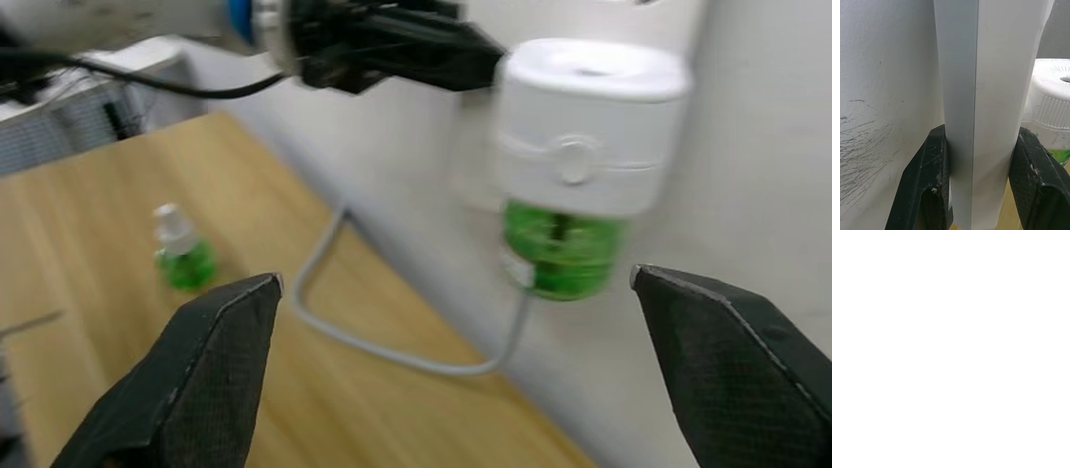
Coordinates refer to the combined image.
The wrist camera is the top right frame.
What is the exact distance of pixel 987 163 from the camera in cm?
7.5

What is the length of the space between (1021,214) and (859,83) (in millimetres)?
86

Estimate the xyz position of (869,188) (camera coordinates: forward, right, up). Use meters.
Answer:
(0.112, -0.050, -0.043)

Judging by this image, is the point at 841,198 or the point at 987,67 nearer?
the point at 987,67

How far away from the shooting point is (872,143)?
104mm

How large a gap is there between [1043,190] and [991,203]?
4.2cm

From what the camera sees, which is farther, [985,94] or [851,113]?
[851,113]

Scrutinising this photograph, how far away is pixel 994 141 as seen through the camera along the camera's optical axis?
0.230ft

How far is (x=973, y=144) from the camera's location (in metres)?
0.070

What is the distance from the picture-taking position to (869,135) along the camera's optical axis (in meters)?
0.100

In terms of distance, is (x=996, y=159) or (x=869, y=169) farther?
(x=869, y=169)

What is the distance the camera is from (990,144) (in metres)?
0.071

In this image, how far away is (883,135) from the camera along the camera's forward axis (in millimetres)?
108

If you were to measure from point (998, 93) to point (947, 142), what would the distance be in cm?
2.9

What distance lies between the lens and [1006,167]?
0.256ft

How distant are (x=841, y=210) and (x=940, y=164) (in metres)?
0.071

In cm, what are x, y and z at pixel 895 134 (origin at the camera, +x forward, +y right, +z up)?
(11.7, -3.6, -1.2)

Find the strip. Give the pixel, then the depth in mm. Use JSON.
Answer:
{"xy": [986, 110], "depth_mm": 63}
